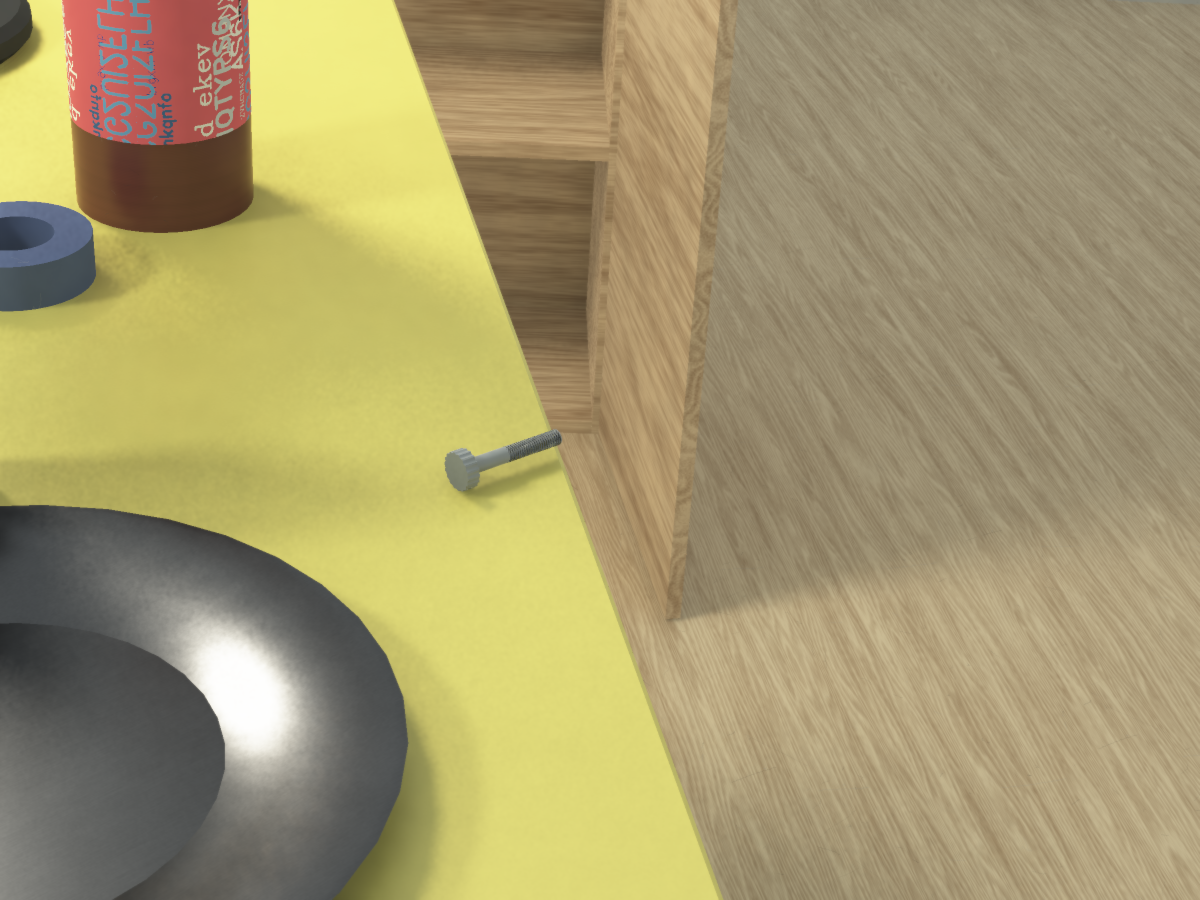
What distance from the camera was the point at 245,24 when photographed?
2.895 ft

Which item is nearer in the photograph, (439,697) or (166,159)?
(439,697)

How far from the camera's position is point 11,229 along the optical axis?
859 mm

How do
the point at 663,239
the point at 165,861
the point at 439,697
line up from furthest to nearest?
the point at 663,239 → the point at 439,697 → the point at 165,861

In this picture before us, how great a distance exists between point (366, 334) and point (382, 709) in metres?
0.255

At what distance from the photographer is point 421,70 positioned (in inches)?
86.67

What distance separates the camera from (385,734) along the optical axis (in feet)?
1.949

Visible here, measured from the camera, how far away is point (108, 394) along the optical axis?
77.6 centimetres

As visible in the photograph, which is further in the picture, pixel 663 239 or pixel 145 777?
pixel 663 239

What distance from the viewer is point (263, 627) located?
0.638m

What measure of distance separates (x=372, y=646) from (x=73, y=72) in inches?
14.15

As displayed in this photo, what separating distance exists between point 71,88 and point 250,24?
9.83 inches

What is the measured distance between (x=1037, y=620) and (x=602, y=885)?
1.461 m

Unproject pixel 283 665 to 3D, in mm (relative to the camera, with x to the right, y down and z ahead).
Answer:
(-93, 63, 624)

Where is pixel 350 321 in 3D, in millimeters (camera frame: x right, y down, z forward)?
(-98, -51, 836)

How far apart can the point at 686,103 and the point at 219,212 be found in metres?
0.907

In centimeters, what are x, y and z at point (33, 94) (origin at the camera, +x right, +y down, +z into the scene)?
(-27.2, -17.1, 101.8)

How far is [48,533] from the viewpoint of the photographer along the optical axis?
2.207 feet

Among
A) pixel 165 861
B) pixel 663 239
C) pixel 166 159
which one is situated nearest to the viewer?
pixel 165 861

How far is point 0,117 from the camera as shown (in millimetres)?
991

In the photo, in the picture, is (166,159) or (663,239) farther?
(663,239)

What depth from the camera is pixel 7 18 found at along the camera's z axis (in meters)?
1.054

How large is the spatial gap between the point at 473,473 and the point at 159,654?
137 millimetres
